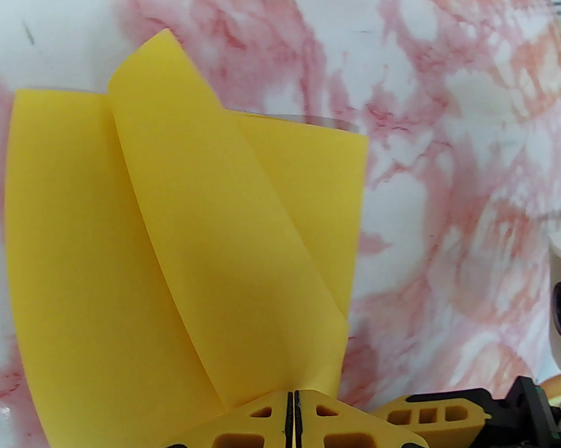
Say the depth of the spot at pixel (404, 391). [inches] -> 6.0 inches
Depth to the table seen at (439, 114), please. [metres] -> 0.137 metres
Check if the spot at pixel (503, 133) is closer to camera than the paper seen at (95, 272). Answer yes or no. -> no
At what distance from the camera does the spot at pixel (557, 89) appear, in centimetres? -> 30.8 centimetres
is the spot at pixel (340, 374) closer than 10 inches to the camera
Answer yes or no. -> yes
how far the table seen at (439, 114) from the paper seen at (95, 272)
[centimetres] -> 14.0 centimetres
